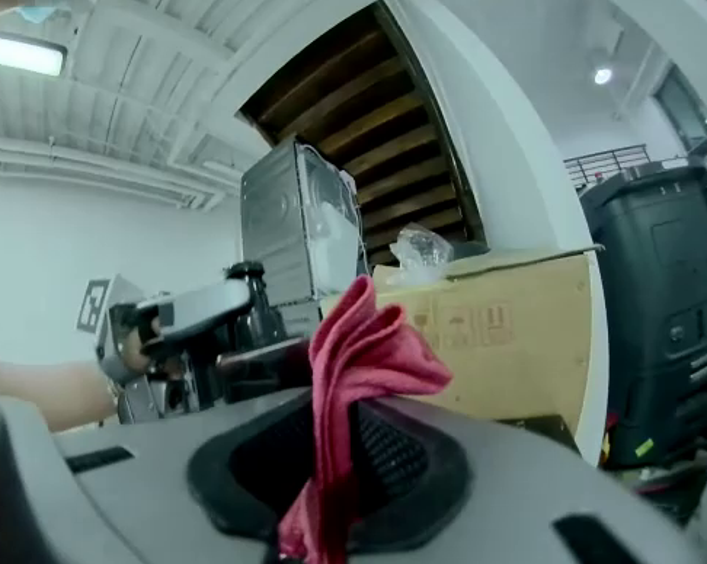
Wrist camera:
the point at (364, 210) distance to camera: 218.2 cm
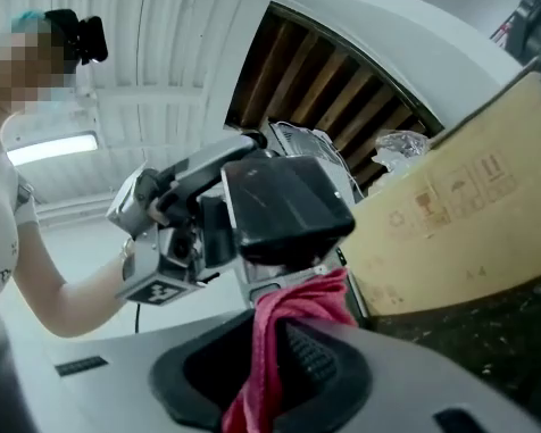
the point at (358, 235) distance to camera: 36.1 cm
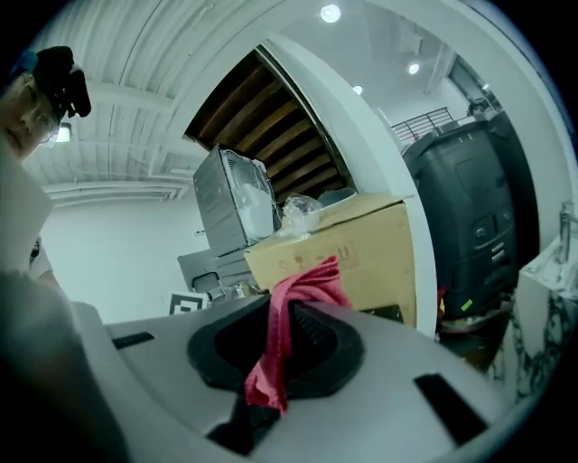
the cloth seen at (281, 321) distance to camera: 9.3 cm
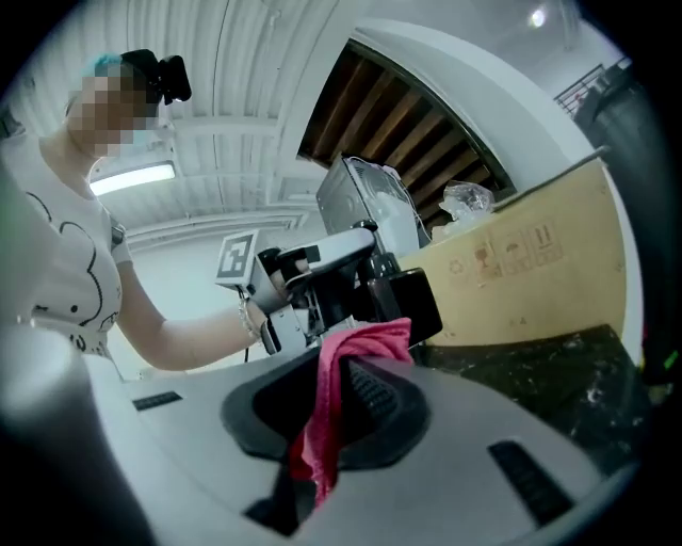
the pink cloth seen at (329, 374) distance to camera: 9.4 cm
